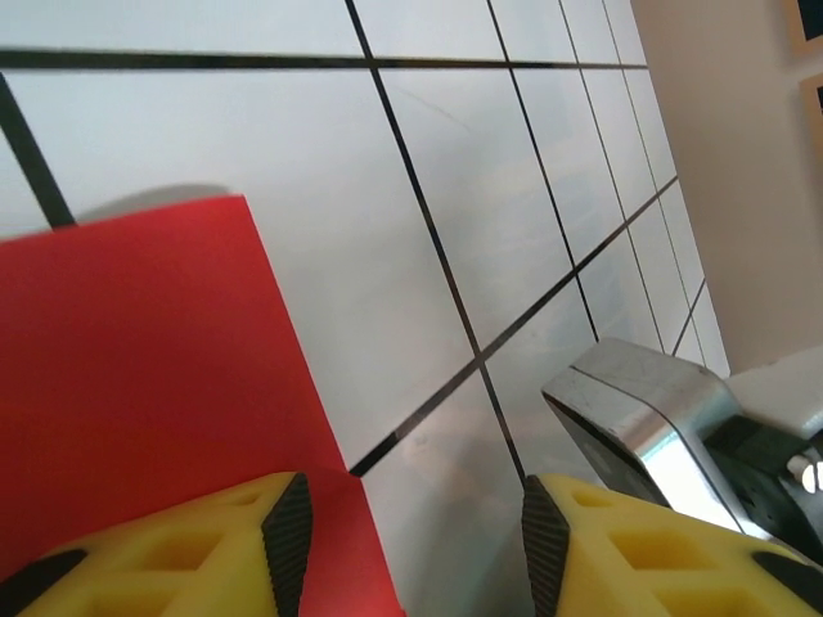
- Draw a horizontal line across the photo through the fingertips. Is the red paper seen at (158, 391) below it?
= no
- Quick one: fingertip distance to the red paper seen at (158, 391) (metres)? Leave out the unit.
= 0.050
